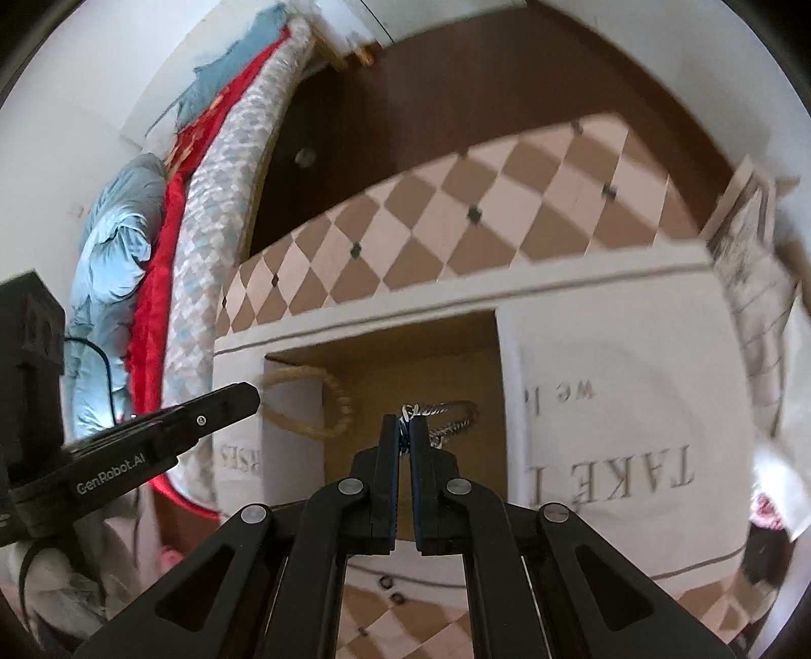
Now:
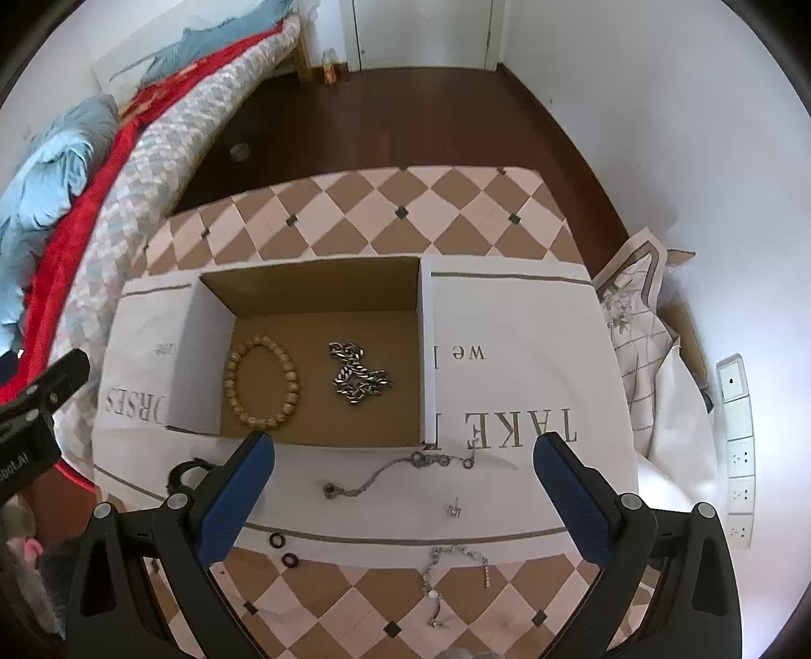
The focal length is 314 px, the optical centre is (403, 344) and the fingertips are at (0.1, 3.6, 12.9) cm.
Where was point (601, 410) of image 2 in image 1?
[722, 443]
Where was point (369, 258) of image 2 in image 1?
[438, 316]
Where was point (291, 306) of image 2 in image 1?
[370, 361]
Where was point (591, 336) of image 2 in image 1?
[714, 344]
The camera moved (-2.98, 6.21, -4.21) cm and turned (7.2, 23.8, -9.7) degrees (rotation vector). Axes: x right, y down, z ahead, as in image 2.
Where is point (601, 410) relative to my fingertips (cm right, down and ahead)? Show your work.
In image 1: (722, 443)
Lens distortion: too large to triangulate
Estimated depth: about 23.1 cm
Right of the camera: about 17.4 cm
Down from the camera: about 5.9 cm
From the fingertips = (right, down, depth) - fingertips = (17.4, 5.9, 23.1) - (0.1, 3.6, 12.9) = (17.3, 2.3, 10.2) cm
Between the fingers? no
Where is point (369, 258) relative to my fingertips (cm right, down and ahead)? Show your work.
In image 1: (438, 316)
Lens distortion: small
Without the rotation = (438, 316) rotated by (-7.2, -23.8, 9.7) degrees = (306, 351)
Parallax in y = 351 - 258 = 93 px
Pixels from centre = 351 - 344 = 7 px
Depth = (focal length * move down - pixels from centre * move ahead) / parallax = (314 * 6.21 - 7 * (-4.21)) / 93 = (1949.94 - (-29.47)) / 93 = 1979.41 / 93 = 21.3 cm
Right of the camera: about -2.4 cm
Down from the camera: about -6.0 cm
From the fingertips = (right, down, depth) - fingertips = (-2.4, -6.0, 21.3) - (0.1, 3.6, 12.9) = (-2.5, -9.6, 8.4) cm
Between the fingers? no
